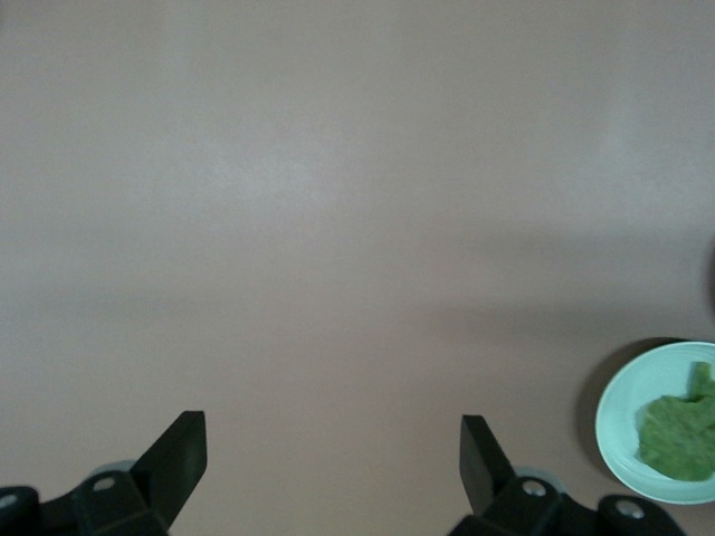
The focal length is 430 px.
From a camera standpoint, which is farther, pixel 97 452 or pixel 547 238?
pixel 97 452

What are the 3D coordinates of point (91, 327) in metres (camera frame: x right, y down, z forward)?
(-0.361, 0.074, 0.575)

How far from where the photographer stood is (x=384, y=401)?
21.67 inches

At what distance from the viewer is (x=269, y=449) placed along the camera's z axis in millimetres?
575

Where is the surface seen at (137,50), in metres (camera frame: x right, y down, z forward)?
(-0.269, -0.268, 0.517)

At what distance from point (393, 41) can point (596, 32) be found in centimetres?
22.0

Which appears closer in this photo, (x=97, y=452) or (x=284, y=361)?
(x=284, y=361)

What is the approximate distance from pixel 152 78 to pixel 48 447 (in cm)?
52.6

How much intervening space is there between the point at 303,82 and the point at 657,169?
41.4 centimetres

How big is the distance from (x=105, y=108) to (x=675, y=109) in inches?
26.13

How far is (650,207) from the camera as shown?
1.598 feet

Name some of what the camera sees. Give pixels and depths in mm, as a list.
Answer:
- mint plate (619, 414): 515 mm
- lettuce (680, 433): 501 mm

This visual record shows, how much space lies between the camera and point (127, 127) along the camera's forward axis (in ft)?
1.74

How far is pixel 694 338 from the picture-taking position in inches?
19.81

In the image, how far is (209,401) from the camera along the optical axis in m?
0.57

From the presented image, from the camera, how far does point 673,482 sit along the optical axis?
0.52m

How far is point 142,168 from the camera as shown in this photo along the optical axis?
1.761ft

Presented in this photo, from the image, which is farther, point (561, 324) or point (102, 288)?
point (102, 288)
